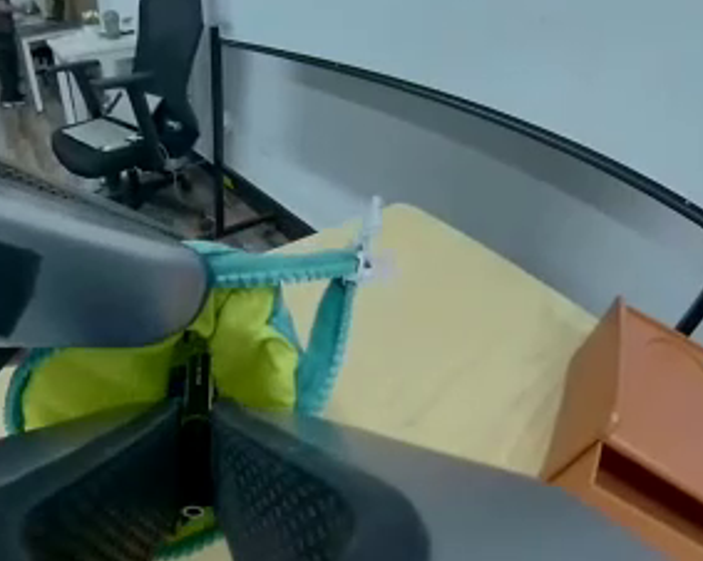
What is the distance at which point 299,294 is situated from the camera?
1.191 ft

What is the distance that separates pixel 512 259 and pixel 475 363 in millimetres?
686

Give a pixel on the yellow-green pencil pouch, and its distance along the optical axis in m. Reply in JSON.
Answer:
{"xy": [103, 381], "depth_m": 0.084}

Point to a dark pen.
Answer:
(182, 395)

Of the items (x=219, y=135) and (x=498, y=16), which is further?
(x=219, y=135)

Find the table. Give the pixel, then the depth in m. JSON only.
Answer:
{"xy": [480, 321], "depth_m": 0.380}

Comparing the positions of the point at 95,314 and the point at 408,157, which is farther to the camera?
the point at 408,157

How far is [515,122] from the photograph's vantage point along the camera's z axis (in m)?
0.541

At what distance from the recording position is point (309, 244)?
1.391ft

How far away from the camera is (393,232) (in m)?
0.474

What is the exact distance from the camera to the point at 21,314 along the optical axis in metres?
0.052

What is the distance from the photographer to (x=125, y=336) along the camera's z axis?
7.1cm

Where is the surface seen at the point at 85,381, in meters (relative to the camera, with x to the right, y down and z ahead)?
(-0.066, 0.030, 0.081)

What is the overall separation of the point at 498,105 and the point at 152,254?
597 millimetres

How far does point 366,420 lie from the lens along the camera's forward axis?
277mm

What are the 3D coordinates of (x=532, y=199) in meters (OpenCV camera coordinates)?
(0.411, -0.165, 0.859)

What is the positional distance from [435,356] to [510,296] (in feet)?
0.436

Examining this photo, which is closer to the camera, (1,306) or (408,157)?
(1,306)

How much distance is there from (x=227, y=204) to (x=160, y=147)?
1.548 feet

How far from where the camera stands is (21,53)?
2102 mm
